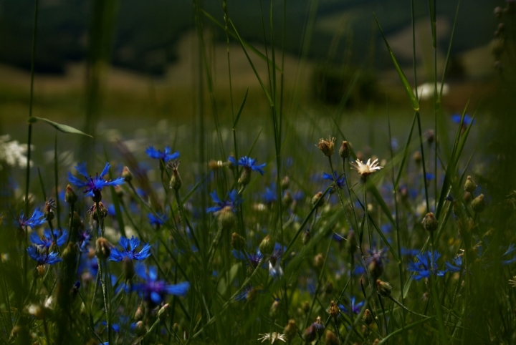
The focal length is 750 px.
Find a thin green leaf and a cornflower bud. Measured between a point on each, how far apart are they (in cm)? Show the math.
Thin green leaf: pixel (400, 72), depth: about 53.8 cm
Cornflower bud: pixel (175, 176), depth: about 55.1 cm
Difference across the image: about 17.9 cm
Depth difference = 55.1 - 53.8 = 1.3 cm
Straight-line distance = sqrt(difference across the image^2 + depth difference^2) = sqrt(17.9^2 + 1.3^2) = 17.9 cm
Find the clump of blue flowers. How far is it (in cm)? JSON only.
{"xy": [93, 181], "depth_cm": 52.2}
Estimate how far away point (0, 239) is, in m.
0.468
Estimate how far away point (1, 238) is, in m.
0.466
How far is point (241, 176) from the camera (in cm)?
58.5
